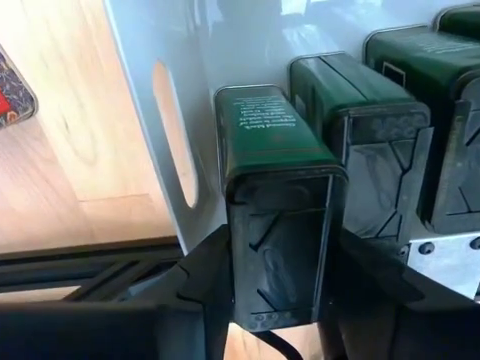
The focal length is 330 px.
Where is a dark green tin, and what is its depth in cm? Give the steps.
Position in the image: (273, 190)
Edge pixels: (227, 211), (329, 201)
Apparent size = √((329 − 227)² + (211 − 201)²) = 102 px
Physical size ≈ 2.5 cm
Distance from the camera = focal length × physical size ÷ apparent size = 330 × 2.5 ÷ 102 = 8.1 cm
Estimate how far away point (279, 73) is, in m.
0.161
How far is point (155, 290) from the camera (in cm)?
6.4
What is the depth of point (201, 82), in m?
0.159
